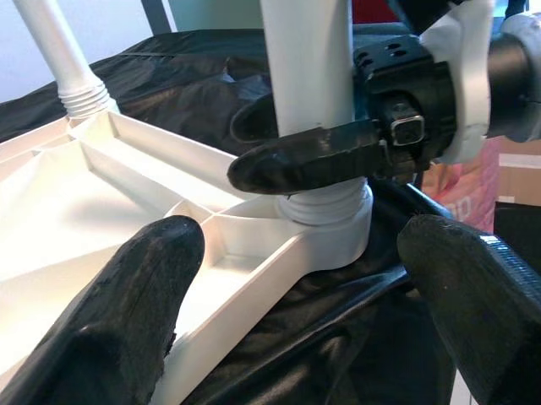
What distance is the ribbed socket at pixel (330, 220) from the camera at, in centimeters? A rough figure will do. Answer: 18
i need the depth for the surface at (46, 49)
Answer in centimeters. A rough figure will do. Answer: 33
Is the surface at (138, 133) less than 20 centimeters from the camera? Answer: no
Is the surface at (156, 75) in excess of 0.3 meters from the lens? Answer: yes
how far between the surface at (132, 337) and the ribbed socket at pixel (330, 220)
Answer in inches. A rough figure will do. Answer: 5
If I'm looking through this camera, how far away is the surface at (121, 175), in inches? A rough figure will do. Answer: 11
